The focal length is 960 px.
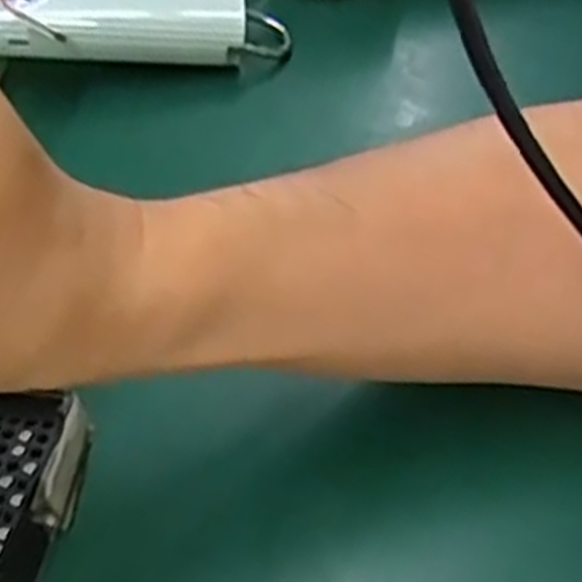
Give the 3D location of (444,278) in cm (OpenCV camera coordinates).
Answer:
(4.4, -0.4, 27.0)

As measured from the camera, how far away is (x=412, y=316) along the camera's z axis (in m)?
0.28

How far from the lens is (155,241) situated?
0.784 feet

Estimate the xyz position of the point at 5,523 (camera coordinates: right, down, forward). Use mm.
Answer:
(-90, 74, 311)

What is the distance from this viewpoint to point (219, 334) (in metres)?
0.25

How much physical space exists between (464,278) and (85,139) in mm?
268

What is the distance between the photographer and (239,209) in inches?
9.80

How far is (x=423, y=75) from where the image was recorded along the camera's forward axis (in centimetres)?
49.0

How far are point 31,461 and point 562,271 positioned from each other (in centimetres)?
18.3

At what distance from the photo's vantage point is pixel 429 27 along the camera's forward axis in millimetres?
513

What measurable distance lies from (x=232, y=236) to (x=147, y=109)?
259 millimetres

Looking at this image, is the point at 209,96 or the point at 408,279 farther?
the point at 209,96

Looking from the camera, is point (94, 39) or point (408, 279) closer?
point (408, 279)

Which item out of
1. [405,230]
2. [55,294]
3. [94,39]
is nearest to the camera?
[55,294]

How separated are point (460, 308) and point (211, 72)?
25.2 centimetres

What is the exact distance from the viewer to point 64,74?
48.1 cm

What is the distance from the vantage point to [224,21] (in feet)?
1.52

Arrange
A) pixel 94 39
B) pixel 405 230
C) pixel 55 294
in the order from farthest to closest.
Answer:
pixel 94 39 → pixel 405 230 → pixel 55 294

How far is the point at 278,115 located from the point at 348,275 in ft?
0.79

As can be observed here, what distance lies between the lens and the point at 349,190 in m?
0.27

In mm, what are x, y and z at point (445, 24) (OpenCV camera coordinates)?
(82, -140, 510)

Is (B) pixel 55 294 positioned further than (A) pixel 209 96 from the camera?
No

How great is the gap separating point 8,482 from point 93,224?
0.421ft
